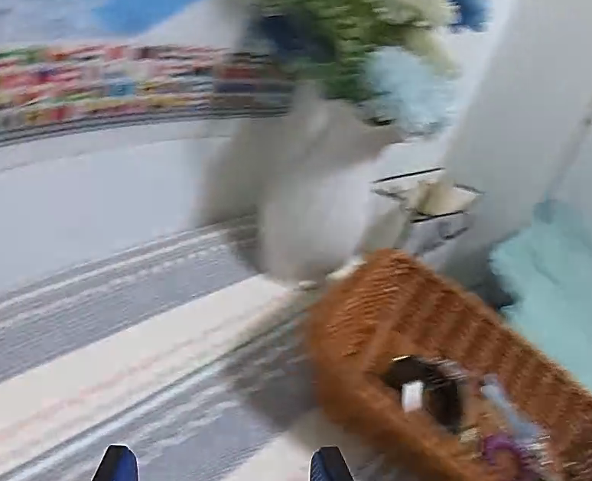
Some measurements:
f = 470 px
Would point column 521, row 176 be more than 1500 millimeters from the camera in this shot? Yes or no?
No.
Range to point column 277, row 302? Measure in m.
I'd estimate 0.397 meters.
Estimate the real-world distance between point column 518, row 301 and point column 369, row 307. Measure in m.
The distance is about 0.218 meters.
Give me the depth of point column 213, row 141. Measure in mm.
Its depth is about 379 millimeters.
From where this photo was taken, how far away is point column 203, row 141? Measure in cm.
It's roughly 36.8 centimeters from the lens.
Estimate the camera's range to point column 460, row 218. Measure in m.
About 0.690 meters from the camera.
